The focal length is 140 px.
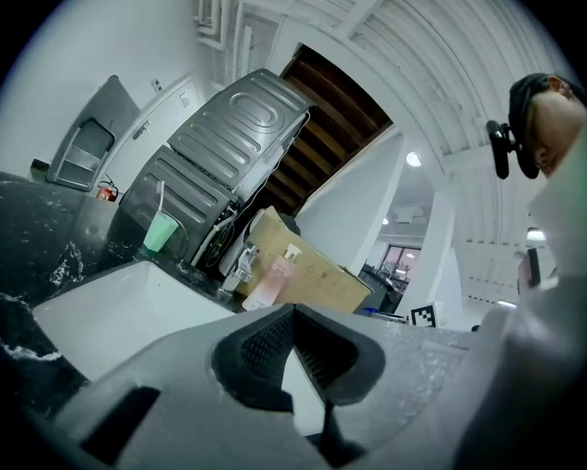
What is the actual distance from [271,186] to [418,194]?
3075 millimetres

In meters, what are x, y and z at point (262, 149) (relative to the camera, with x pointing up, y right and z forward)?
(0.461, -0.169, 0.696)

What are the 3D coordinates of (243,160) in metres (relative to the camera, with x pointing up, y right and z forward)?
(0.386, -0.259, 0.667)

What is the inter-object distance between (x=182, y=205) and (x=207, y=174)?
19.5cm

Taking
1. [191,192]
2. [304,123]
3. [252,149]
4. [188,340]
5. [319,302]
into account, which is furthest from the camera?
[304,123]

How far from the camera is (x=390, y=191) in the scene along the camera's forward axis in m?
0.98

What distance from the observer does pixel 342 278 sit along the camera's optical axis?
0.54 metres

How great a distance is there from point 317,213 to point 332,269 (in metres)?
1.49

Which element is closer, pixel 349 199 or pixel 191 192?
pixel 191 192

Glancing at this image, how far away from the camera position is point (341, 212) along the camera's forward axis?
138.7 centimetres

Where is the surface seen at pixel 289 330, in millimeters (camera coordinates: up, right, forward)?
(-72, -3, 97)

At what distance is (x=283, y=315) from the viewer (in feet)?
0.30

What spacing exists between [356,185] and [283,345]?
5.369 feet

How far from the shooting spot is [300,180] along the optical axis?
2.10 metres

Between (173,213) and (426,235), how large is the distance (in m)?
2.20

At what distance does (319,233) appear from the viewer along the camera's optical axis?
152.6cm

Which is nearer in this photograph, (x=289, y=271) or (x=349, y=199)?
(x=289, y=271)

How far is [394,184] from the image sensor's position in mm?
1002

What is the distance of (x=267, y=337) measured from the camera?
74 millimetres

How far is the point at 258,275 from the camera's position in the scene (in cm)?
45.7

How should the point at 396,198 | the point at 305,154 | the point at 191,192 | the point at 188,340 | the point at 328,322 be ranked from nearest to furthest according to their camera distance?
1. the point at 188,340
2. the point at 328,322
3. the point at 191,192
4. the point at 305,154
5. the point at 396,198

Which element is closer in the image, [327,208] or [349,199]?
[349,199]

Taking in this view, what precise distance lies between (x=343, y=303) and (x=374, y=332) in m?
0.60
